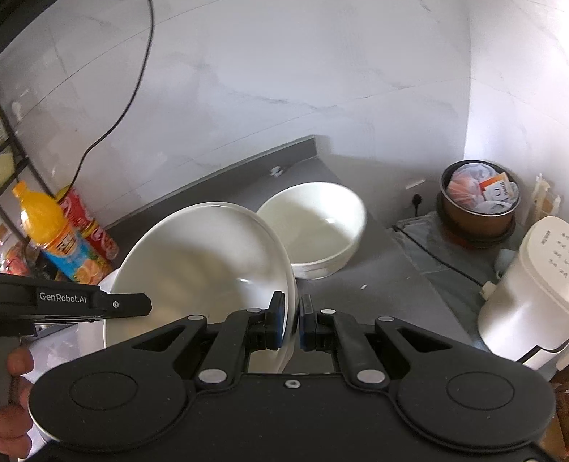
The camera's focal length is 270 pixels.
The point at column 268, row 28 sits 39.7 centimeters from the camera.
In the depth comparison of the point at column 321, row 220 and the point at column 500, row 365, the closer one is the point at column 500, row 365.
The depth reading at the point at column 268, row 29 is 39.9 centimeters.
